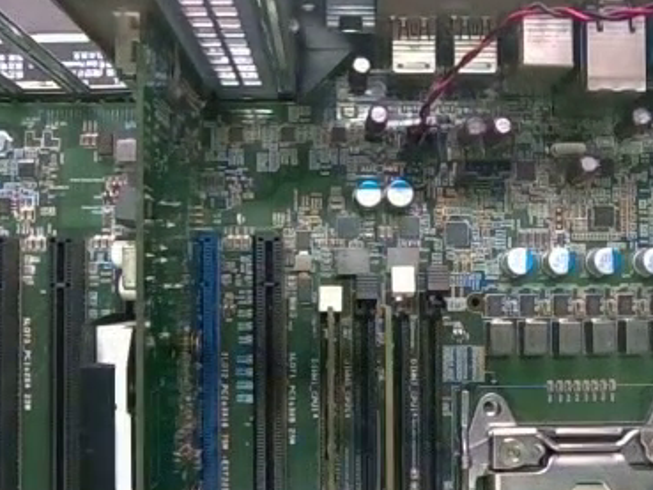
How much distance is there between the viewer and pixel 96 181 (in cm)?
21.9

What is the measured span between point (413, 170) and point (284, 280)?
5.2cm

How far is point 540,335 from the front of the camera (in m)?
0.21

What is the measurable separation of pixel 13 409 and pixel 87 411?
0.08 m

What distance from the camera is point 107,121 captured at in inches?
8.68

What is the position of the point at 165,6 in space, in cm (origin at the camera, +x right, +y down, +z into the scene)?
(-3.3, -4.9, 14.7)

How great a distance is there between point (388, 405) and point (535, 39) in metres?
0.11

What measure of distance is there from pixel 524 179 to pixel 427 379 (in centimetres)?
6.9

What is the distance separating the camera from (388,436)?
0.21m

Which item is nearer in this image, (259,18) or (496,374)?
(259,18)

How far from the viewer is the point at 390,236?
8.50 inches

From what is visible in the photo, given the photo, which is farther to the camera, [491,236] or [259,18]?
[491,236]

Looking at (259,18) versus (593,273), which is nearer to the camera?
(259,18)

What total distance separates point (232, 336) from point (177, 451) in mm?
50

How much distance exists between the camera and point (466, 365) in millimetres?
213

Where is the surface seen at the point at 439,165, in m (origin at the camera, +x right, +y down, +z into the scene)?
(0.035, -0.025, 0.218)

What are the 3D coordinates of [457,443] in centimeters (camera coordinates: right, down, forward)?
(4.0, 6.1, 21.1)

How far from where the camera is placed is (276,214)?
0.715ft

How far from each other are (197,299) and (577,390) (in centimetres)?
11.8

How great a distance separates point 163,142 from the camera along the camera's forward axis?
16.0 cm

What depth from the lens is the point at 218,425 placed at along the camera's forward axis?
21.2 cm
